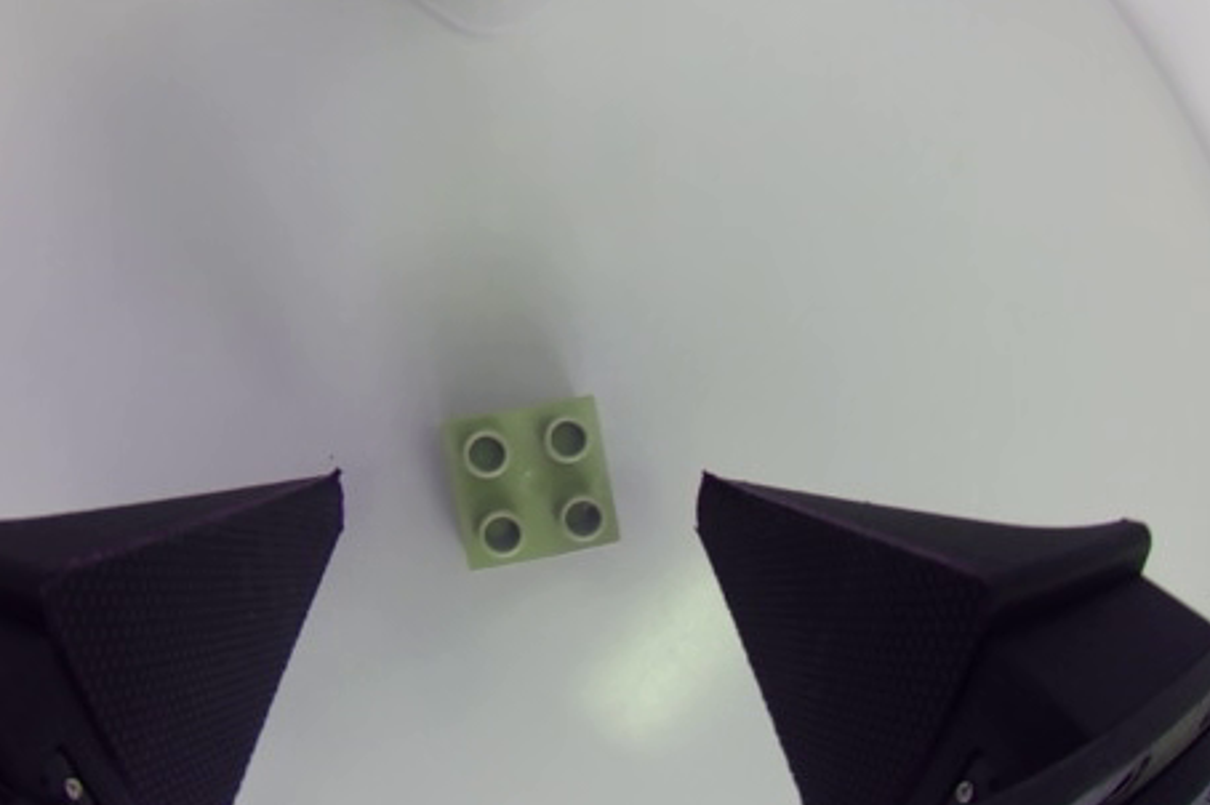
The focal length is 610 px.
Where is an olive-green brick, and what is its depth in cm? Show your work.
Pixel: (531, 486)
Edges: (455, 496), (607, 468)
Size in pixels = sqrt((607 - 455)^2 + (496 - 468)^2) = 155 px
Actual size ≈ 3.1 cm
Depth = focal length * actual size / size in pixels = 610 * 3.1 / 155 = 12.2 cm
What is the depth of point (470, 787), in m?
0.122
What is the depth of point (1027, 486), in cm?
14.9
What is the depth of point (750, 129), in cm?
15.9
